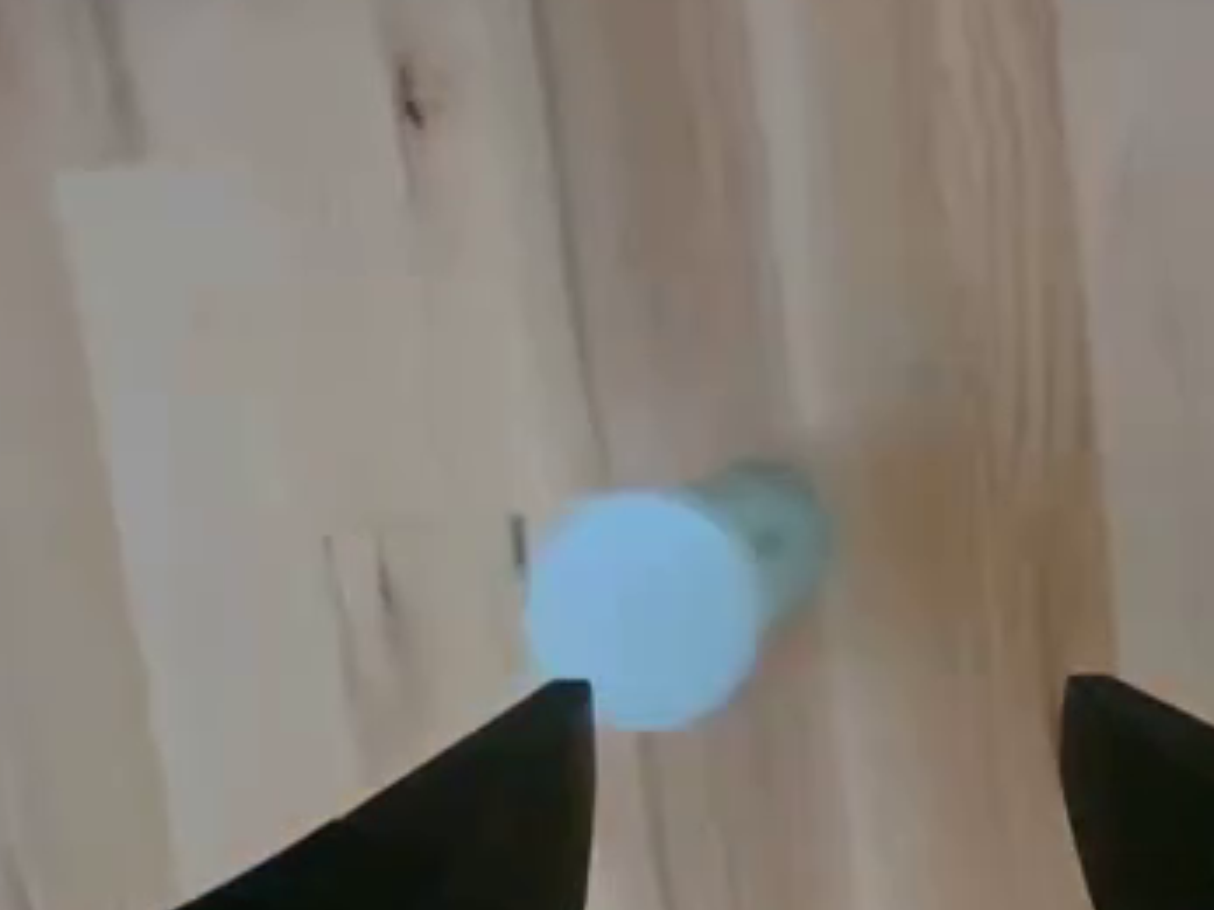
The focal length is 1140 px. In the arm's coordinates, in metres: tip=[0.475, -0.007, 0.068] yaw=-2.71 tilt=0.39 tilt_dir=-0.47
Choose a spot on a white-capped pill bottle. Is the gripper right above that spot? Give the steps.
White-capped pill bottle: pixel (645, 610)
Where the gripper would land: (911, 636)
Gap right in the picture ≈ -0.020 m
Gap up in the picture ≈ 0.011 m
Picture right, in the arm's axes = (cos(yaw), sin(yaw)) = (cos(-2.71), sin(-2.71)) = (-0.908, -0.418)
Picture up, in the arm's axes = (-sin(yaw), cos(yaw)) = (0.418, -0.908)
Move = gap right × picture right + gap up × picture up = -0.020 × (-0.908, -0.418) + 0.011 × (0.418, -0.908) = (0.023, -0.002) m
Target = tip + move = (0.475, -0.007) + (0.023, -0.002) = (0.498, -0.009) m
Distance to move = √(0.023² + (-0.002)²) = 0.023 m
Lined up (within 0.02 m)? 0.023 ≥ 0.02, so no
